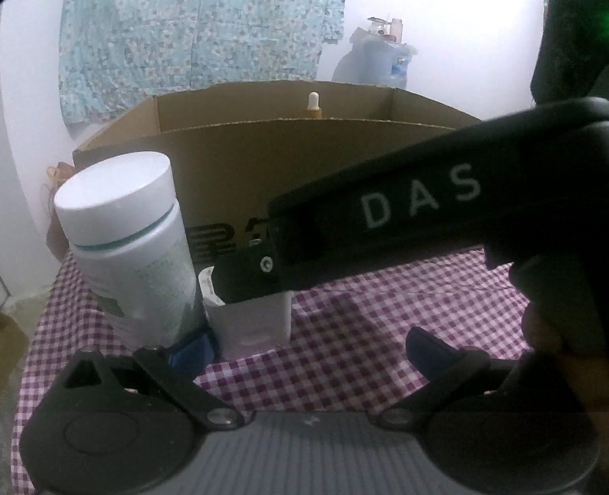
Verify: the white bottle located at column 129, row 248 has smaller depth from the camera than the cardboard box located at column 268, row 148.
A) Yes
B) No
A)
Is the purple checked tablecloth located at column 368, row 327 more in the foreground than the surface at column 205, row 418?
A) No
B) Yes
A)
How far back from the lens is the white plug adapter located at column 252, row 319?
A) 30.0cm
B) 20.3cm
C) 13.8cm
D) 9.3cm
C)
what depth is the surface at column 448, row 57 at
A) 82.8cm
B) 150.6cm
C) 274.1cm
B)
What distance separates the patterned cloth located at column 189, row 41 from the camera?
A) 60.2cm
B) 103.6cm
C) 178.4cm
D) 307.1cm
B)
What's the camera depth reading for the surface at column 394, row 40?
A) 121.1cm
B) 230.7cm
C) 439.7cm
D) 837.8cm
A)
